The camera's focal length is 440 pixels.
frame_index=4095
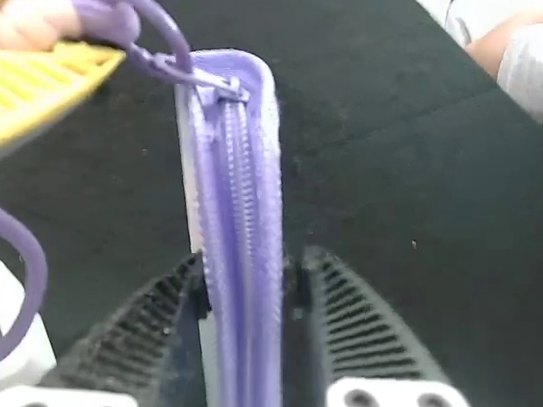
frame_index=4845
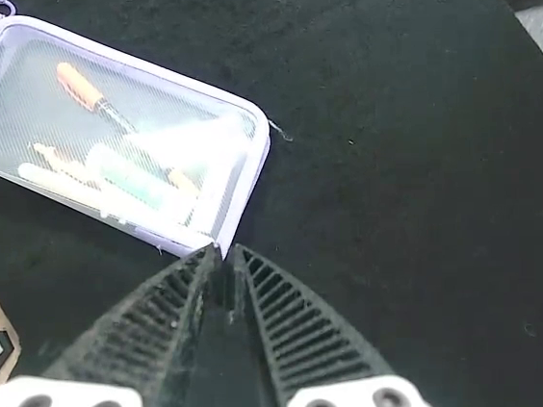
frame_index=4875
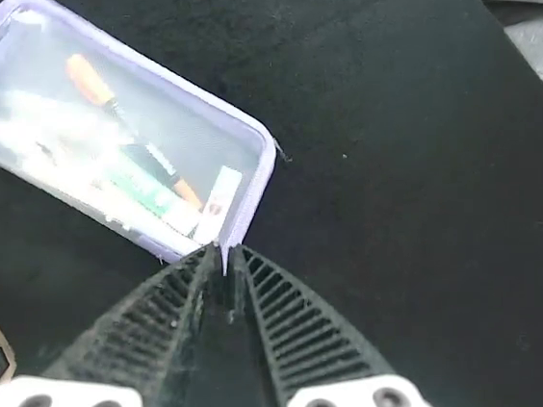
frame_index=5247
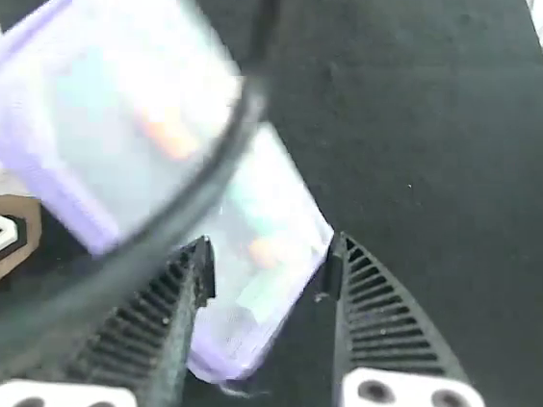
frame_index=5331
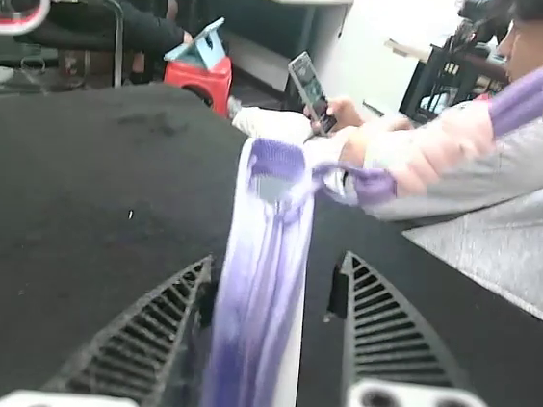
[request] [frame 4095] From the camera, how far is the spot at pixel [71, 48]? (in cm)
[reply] Approx. 11.0 centimetres
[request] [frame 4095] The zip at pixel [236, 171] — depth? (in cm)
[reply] Approx. 14.4 centimetres
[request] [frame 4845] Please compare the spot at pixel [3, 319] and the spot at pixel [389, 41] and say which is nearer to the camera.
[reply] The spot at pixel [3, 319]
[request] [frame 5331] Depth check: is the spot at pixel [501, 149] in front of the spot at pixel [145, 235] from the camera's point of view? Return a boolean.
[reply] False
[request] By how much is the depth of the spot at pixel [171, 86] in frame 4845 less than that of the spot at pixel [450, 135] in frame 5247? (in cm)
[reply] 9.1 centimetres
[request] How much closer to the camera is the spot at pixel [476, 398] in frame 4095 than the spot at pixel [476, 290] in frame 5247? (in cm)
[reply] 6.4 centimetres
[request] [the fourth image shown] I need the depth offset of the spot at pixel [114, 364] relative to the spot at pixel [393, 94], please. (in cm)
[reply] Approx. -30.0 centimetres
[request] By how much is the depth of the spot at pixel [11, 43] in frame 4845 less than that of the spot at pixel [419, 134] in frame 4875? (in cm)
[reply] 7.8 centimetres
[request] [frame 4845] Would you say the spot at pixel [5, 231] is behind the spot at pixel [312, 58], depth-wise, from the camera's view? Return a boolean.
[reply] False
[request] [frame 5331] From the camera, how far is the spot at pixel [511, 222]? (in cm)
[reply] Approx. 57.1 centimetres
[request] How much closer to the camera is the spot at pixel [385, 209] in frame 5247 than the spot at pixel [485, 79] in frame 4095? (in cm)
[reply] 12.5 centimetres
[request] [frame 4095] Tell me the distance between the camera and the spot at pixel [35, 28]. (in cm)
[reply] Approx. 10.7 centimetres
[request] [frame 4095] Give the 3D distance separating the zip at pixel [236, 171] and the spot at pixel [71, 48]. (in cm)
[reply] Approx. 6.0 centimetres
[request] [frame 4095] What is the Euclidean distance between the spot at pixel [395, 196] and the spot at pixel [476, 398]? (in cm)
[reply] Approx. 16.2 centimetres
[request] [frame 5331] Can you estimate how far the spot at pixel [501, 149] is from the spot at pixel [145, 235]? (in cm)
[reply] Approx. 44.9 centimetres
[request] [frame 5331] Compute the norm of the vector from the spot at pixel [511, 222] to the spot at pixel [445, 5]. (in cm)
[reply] Approx. 197.9 centimetres
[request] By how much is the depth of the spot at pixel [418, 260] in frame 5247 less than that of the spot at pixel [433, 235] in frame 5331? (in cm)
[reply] 27.6 centimetres
